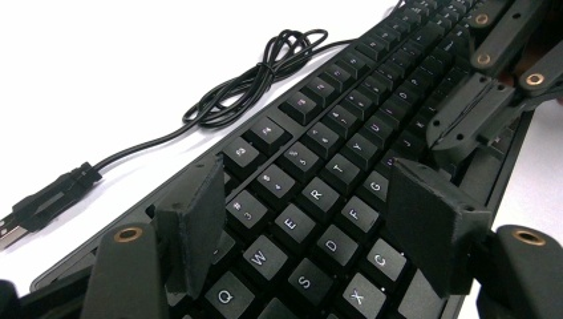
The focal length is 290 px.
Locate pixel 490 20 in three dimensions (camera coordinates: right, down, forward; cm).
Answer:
(10.3, -6.8, 14.0)

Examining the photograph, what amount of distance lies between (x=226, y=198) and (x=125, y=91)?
0.356 feet

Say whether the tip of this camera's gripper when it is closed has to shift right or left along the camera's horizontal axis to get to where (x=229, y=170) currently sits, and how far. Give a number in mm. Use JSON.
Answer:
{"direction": "left", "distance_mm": 35}

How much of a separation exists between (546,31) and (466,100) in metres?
0.063

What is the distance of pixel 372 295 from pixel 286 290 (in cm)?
3.3

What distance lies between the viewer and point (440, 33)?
22.8 centimetres

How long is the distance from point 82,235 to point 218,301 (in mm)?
73

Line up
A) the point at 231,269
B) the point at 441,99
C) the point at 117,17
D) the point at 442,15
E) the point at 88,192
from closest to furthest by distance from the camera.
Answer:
the point at 231,269 < the point at 88,192 < the point at 441,99 < the point at 117,17 < the point at 442,15

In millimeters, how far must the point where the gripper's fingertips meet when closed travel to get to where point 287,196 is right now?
21

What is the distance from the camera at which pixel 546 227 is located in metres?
0.158

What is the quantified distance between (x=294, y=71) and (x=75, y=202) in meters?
0.152

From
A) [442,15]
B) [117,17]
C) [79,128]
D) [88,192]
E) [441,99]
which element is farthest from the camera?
[442,15]

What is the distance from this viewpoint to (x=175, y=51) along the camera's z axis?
20.7 cm

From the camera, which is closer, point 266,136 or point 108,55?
point 266,136

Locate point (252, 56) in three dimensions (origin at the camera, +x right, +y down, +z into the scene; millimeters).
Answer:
(-20, -76, 214)

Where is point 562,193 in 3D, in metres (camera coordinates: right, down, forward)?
(0.172, 0.021, 0.174)

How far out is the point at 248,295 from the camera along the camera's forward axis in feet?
0.339

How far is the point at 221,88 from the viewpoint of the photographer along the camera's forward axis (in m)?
0.182

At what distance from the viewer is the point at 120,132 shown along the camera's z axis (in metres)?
0.161

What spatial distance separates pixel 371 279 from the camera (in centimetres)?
11.5

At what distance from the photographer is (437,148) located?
0.431 ft

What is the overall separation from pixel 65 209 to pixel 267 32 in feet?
0.609

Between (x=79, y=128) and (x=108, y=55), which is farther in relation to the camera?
(x=108, y=55)

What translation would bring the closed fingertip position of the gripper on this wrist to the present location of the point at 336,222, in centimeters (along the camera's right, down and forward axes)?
(1.4, 2.1, 1.3)

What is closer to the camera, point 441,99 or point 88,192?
point 88,192

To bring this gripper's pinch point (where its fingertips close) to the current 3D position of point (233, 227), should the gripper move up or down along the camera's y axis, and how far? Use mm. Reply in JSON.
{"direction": "down", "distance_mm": 22}

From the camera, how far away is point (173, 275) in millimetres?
68
